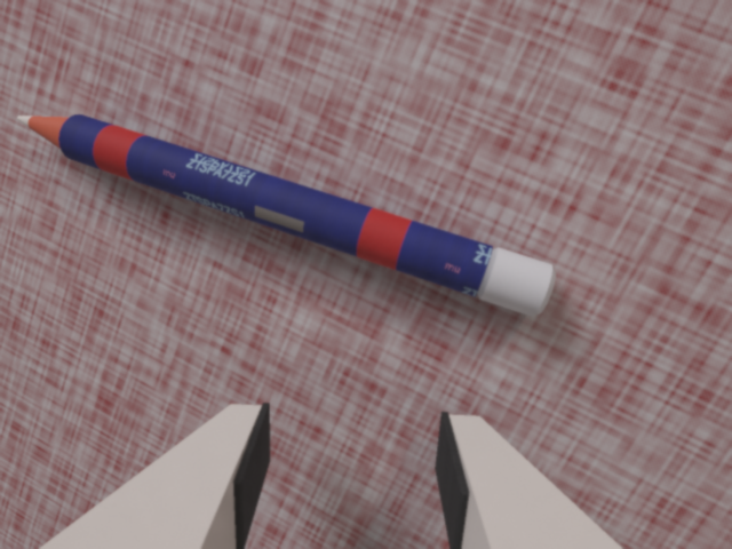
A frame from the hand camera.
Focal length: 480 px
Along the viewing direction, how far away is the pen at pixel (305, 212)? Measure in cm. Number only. 9.0
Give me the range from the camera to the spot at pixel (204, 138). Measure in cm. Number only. 10.3
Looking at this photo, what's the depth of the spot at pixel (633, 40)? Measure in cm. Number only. 8.3
